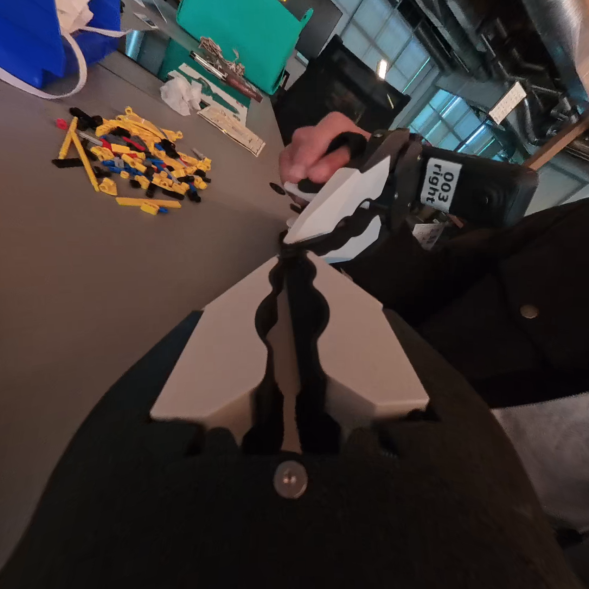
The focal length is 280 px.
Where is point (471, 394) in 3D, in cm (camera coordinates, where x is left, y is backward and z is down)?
(-4.3, -6.9, 2.4)

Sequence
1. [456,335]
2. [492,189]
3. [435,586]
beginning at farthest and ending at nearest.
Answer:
[456,335], [492,189], [435,586]

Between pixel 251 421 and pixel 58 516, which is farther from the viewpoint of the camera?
pixel 251 421

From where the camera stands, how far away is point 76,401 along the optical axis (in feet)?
0.506

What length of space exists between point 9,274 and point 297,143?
20.9 cm

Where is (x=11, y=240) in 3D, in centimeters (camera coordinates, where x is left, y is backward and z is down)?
(18.5, -18.5, -3.6)

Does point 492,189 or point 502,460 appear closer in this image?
point 502,460

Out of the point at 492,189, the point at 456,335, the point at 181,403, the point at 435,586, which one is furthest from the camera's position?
the point at 456,335

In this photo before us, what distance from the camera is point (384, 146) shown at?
0.587 feet

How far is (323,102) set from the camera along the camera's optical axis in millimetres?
1106

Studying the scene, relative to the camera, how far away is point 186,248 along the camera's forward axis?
0.276 metres

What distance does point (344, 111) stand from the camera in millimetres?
1085

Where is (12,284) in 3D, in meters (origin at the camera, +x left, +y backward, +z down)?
(0.168, -0.170, -0.007)

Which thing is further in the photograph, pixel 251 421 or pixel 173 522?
pixel 251 421

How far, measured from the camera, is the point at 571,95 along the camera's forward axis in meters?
3.477

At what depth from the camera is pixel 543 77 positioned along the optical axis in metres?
3.913

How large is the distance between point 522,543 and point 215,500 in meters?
0.050

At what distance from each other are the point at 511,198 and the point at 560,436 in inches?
10.06

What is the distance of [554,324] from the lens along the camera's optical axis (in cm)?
29.6

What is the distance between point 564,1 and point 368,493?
4.710m

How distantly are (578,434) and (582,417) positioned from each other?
0.016 m

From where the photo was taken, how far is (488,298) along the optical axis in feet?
1.167

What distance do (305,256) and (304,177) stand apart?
10.5 cm
